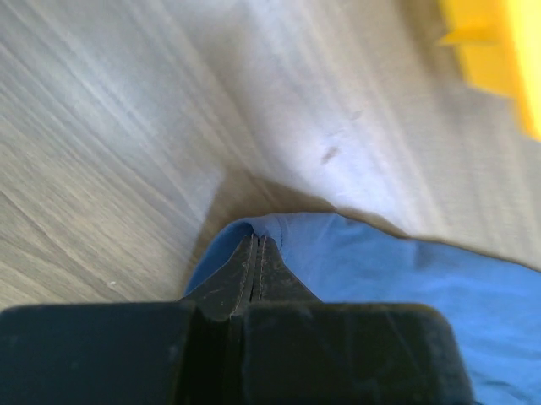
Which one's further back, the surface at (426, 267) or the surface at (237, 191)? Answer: the surface at (426, 267)
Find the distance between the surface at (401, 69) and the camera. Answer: ~168 millimetres
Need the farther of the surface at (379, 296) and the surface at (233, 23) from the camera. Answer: the surface at (379, 296)
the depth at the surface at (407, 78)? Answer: ~171 millimetres
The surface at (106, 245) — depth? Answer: ~191 millimetres
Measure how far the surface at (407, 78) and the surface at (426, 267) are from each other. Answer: ~124 millimetres
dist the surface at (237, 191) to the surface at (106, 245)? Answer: ~82 millimetres
